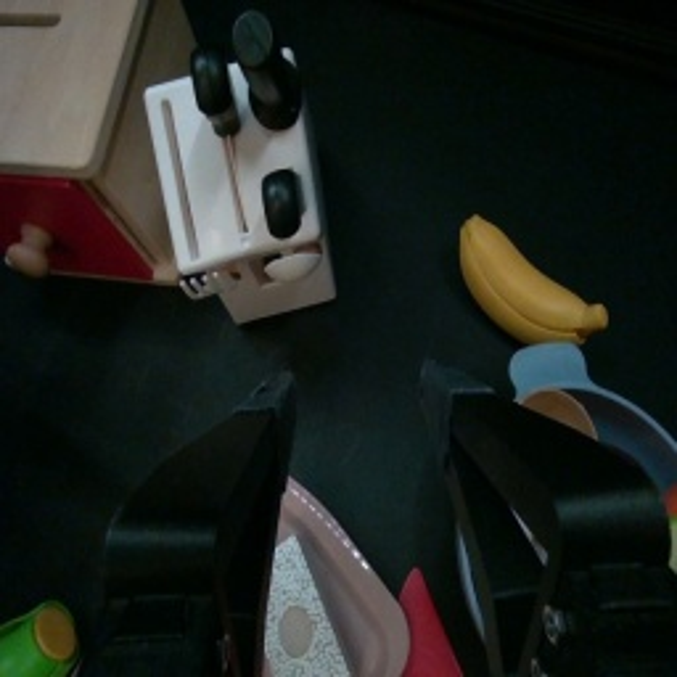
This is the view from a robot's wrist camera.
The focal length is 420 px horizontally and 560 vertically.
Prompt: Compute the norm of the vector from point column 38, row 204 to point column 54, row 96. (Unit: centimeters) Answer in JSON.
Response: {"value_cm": 4.1}

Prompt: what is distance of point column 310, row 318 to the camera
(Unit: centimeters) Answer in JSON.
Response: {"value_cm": 25.0}

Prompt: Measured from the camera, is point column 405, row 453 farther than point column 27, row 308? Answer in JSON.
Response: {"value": false}

